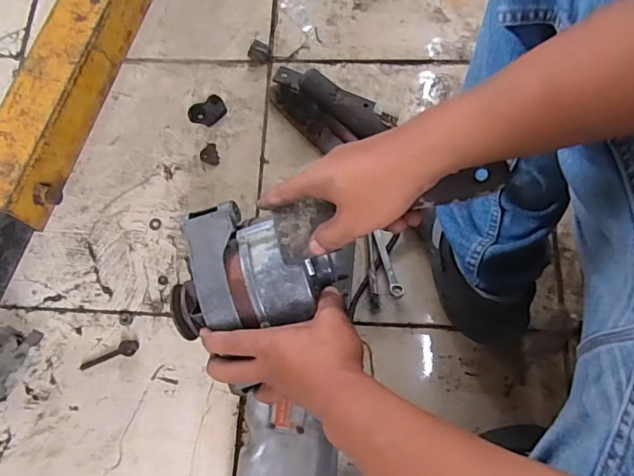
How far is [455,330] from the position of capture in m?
0.632

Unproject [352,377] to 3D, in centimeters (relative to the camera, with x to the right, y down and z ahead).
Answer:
(2.5, 9.9, 34.5)

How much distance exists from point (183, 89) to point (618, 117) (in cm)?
62.7

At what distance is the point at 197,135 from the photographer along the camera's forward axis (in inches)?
28.51

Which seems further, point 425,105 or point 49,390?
point 425,105

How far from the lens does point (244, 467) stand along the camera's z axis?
537 mm

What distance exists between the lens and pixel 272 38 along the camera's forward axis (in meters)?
0.782

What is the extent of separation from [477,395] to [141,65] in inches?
27.06

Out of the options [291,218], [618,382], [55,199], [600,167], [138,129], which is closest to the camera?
[618,382]

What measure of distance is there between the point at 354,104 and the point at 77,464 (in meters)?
0.596

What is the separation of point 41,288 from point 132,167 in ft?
0.692

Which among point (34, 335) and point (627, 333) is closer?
point (627, 333)

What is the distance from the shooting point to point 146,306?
644 millimetres

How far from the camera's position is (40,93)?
55.2 cm

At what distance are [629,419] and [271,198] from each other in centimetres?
28.9

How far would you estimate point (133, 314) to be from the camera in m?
0.641

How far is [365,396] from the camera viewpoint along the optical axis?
325mm

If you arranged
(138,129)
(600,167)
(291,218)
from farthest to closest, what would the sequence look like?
(138,129)
(291,218)
(600,167)

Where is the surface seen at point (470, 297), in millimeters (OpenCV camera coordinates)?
(181, 71, 577)

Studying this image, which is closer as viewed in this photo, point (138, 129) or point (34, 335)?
point (34, 335)

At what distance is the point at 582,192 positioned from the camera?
37.2cm

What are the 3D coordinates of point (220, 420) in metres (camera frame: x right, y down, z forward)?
(-0.121, 0.229, 0.602)

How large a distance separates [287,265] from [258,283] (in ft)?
0.103
